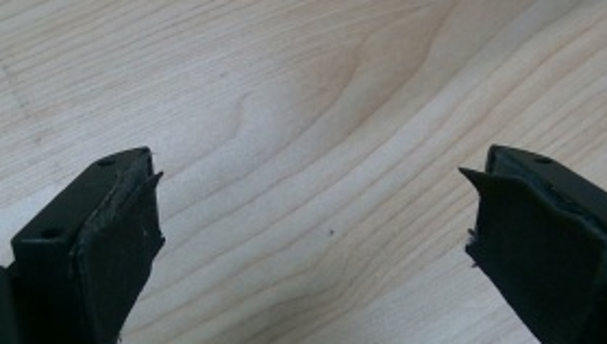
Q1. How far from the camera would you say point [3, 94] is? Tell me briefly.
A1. Somewhere near 165 millimetres.

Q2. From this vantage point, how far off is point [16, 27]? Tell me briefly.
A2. Estimated at 176 millimetres.

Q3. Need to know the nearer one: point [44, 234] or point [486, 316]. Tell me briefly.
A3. That would be point [44, 234].

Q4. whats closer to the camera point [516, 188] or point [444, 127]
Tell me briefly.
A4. Point [516, 188], by the look of it.

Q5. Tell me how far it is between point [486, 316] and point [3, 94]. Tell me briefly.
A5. It comes to 183 millimetres.

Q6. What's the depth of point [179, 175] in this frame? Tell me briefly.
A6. Roughly 161 millimetres from the viewpoint.

